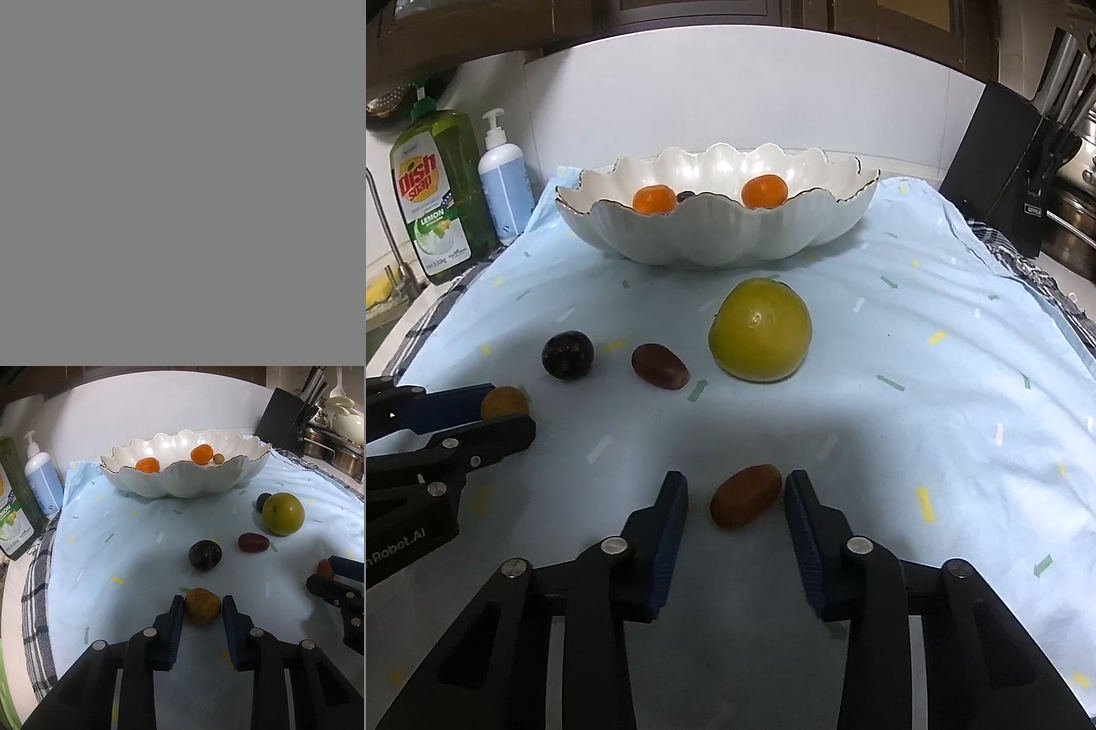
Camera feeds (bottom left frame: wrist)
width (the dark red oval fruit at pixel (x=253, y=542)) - 2 centimeters
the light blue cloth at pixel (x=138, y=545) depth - 17 centimeters
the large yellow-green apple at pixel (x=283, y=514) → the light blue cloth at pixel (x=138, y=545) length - 15 centimeters
